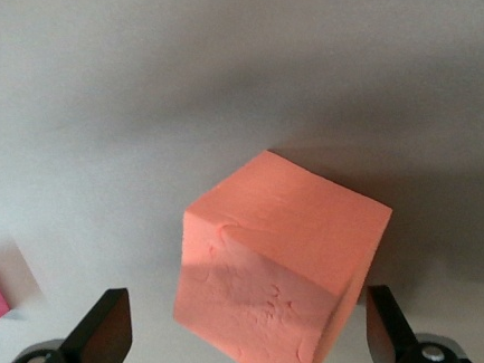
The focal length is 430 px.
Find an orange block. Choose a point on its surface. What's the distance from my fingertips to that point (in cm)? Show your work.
Where the fingertips would meet: at (249, 298), depth ≈ 16.4 cm
Orange block: at (275, 286), depth ≈ 12.4 cm
Forward = object depth - fingertip depth = 12.4 - 16.4 = -4.0 cm
Right of the fingertips ≈ 1.0 cm
Down from the fingertips ≈ -1.8 cm
Total distance = √(forward² + right² + down²) = √((-4.0)² + 1.0² + (-1.8)²) = 4.5 cm
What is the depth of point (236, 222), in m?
0.133
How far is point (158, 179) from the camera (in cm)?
21.9
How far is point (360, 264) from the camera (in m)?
0.131
